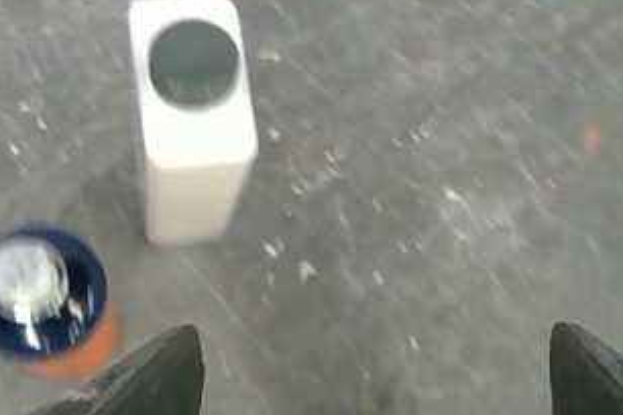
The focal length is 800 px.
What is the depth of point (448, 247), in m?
0.52
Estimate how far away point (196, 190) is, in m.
0.36
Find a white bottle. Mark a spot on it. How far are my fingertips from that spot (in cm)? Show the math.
Where the fingertips would meet: pixel (372, 337), depth ~ 14.9 cm
White bottle: pixel (198, 143), depth ~ 32.2 cm
Forward = object depth - fingertip depth = 32.2 - 14.9 = 17.3 cm
Right of the fingertips ~ -7.3 cm
Down from the fingertips ~ -5.6 cm
Straight-line distance = sqrt(forward**2 + right**2 + down**2) = sqrt(17.3**2 + (-7.3)**2 + (-5.6)**2) = 19.6 cm
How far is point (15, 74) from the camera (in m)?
0.47
